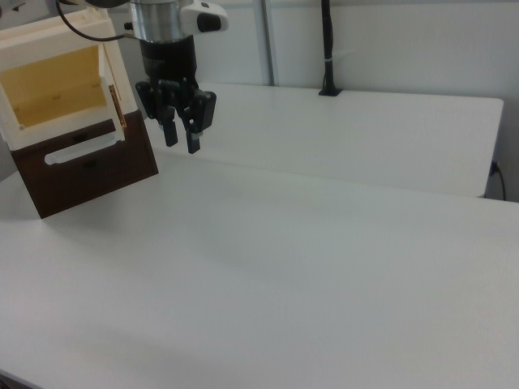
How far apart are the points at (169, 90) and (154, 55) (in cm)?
6.5
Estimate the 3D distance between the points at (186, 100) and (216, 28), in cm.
11.3
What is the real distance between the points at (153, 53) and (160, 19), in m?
0.05
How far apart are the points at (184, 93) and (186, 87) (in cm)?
1.2
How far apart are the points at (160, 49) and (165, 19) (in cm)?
4.3
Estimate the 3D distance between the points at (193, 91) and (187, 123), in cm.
5.3
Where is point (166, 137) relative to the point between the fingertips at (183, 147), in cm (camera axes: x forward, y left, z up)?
-0.6, 2.6, 1.5
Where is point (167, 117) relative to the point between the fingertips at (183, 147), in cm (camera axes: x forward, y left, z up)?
-1.3, 2.4, 4.5
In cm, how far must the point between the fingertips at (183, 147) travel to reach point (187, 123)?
6.1
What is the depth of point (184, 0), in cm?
64.6
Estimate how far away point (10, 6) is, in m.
0.60
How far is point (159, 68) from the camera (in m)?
0.69
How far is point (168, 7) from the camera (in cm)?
63.7
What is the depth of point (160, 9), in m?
0.64
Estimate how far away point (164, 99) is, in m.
0.74
